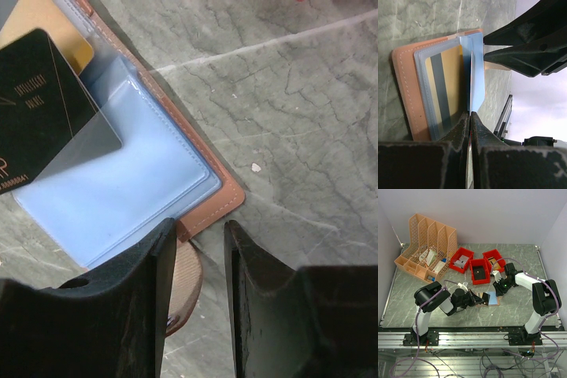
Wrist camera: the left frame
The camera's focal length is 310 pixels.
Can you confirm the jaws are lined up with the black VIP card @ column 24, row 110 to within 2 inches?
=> nope
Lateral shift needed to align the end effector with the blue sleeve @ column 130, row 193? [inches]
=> 1.4 left
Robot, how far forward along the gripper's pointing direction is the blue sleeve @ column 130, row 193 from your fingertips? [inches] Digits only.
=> 0.4
